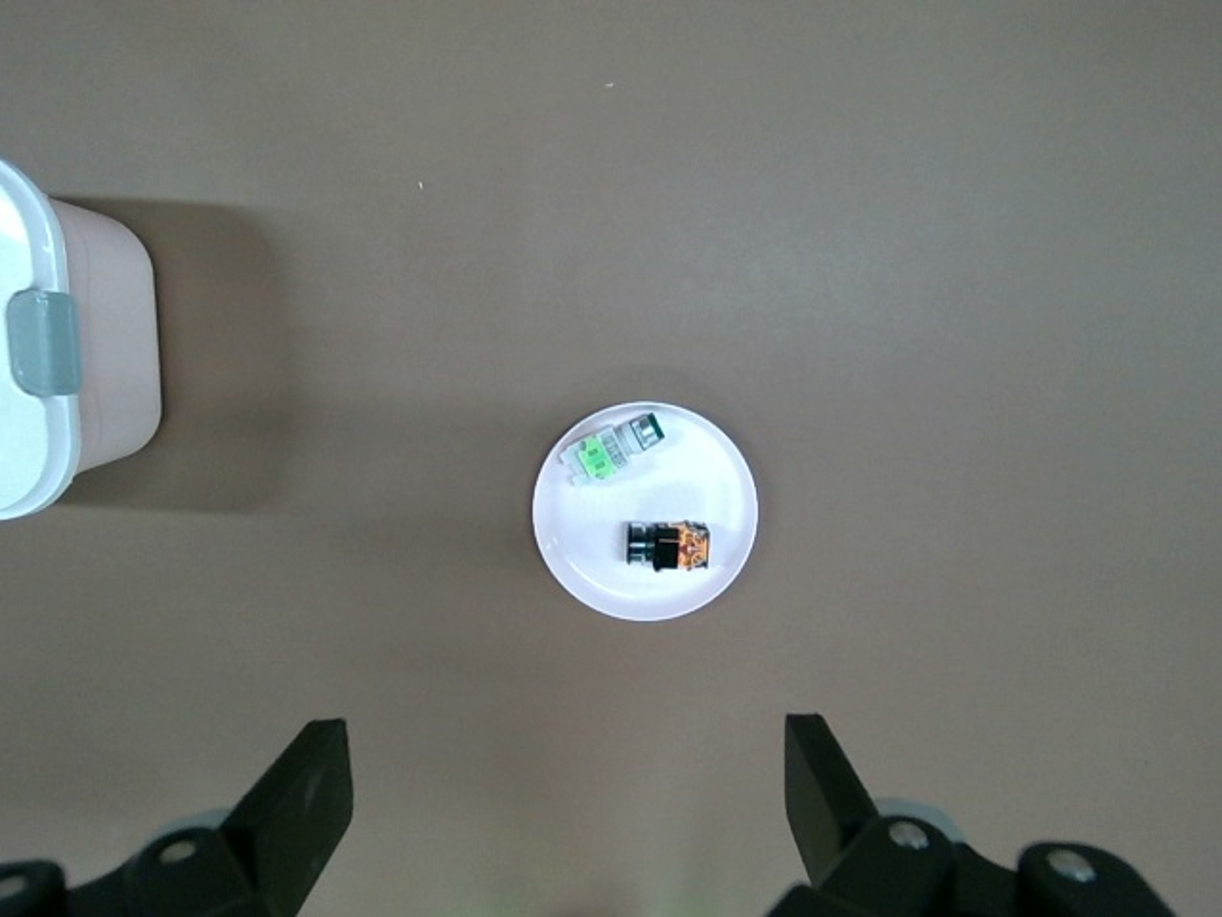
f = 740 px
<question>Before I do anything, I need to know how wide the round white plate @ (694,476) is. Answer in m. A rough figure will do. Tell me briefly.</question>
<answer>For the round white plate @ (694,476), the width is 0.18 meters.</answer>
